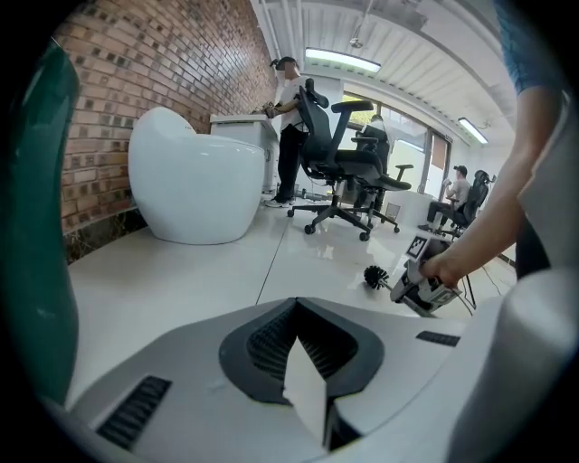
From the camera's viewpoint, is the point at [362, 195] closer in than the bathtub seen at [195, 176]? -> no
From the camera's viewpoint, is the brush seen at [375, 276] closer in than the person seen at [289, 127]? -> yes
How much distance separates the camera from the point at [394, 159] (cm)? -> 271.1
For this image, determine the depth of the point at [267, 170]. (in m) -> 1.428
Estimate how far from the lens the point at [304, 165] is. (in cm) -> 100.4
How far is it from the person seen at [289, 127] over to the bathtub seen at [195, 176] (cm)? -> 116.2
